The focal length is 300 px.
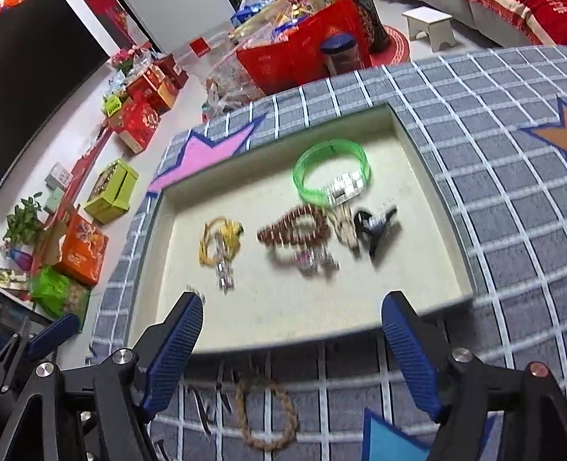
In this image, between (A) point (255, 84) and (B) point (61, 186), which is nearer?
(A) point (255, 84)

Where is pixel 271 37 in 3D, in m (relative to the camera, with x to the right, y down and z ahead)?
(-0.039, -0.577, 0.749)

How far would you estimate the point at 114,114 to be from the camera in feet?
6.589

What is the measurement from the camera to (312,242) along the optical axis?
24.0cm

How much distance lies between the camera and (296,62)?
2.011ft

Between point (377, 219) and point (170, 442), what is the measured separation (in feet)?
0.857

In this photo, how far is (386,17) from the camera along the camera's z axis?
1.725m

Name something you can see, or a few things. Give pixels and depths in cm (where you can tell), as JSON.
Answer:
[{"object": "yellow bracelet", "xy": [220, 239]}, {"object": "brown bead bracelet", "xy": [294, 229]}, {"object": "green bangle", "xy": [330, 172]}, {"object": "black hair clip", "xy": [376, 229], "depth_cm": 21.2}, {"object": "grey checked cloth", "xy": [538, 277], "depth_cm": 14.9}, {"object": "rope bracelet", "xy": [266, 416]}]

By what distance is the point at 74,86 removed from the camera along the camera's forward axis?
1.758 m

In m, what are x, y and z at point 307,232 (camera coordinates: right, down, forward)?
(0.021, 0.001, 0.255)

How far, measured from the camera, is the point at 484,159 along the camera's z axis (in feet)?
0.716

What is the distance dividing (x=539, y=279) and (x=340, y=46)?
2.090ft

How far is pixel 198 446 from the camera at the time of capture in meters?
0.187

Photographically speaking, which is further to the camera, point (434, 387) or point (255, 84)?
point (255, 84)

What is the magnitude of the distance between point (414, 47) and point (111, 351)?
1817mm

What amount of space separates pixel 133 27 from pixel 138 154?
6.931 ft

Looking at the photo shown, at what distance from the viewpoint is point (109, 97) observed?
7.035ft
